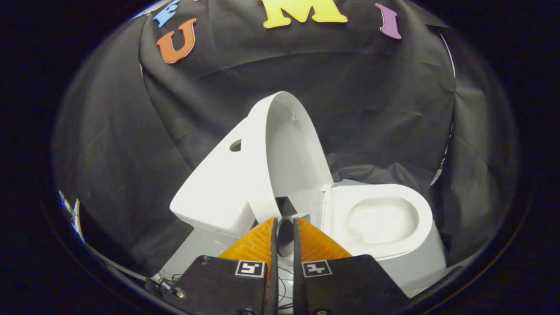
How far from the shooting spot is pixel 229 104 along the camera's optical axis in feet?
2.507

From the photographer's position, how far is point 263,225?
12.2 cm

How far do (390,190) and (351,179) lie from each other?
69.7 cm

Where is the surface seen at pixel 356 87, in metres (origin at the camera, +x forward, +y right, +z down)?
(0.664, 0.392, -0.423)

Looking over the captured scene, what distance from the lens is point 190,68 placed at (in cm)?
59.0

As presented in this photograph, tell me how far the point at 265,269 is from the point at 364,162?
3.714ft

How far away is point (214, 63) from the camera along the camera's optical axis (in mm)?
584

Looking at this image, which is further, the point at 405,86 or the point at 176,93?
the point at 176,93

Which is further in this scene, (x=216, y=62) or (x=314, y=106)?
(x=314, y=106)

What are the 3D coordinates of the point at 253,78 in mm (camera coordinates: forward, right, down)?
(664, -135, -439)

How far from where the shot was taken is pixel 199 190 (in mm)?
166

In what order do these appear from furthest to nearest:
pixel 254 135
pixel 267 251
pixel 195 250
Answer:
pixel 195 250
pixel 254 135
pixel 267 251

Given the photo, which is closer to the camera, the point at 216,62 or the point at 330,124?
the point at 216,62

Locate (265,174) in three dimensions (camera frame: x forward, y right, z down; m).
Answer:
(0.139, -0.013, 0.017)

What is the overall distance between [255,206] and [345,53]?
799 millimetres

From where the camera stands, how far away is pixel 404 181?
0.868 m

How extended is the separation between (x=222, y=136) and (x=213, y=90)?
1.081 feet

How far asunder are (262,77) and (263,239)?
76.1 cm

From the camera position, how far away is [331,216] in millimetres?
442

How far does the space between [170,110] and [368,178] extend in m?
1.462

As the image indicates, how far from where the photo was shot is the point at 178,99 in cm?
71.8

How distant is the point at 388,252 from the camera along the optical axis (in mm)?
252

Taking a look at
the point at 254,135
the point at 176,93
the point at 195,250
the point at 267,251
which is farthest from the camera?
the point at 176,93
